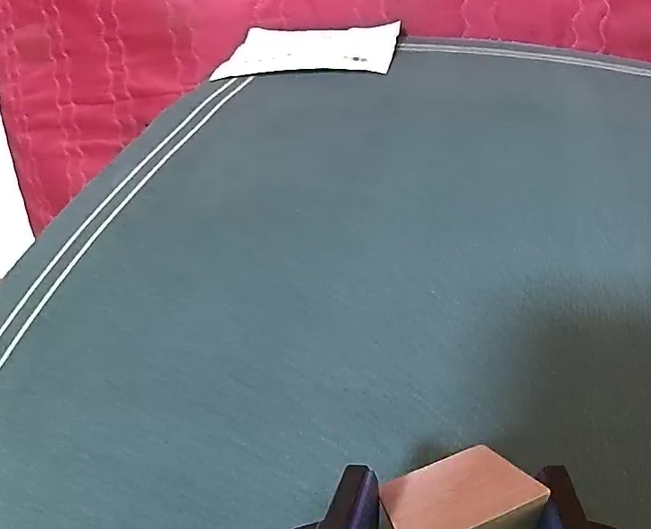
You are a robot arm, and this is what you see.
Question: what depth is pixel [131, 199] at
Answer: 11.7 inches.

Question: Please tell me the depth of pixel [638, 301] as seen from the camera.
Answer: 7.5 inches.

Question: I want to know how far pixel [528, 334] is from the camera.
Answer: 7.2 inches.

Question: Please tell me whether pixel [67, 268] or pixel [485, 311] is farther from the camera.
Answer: Pixel [67, 268].

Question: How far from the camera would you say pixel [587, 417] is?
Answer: 6.0 inches.

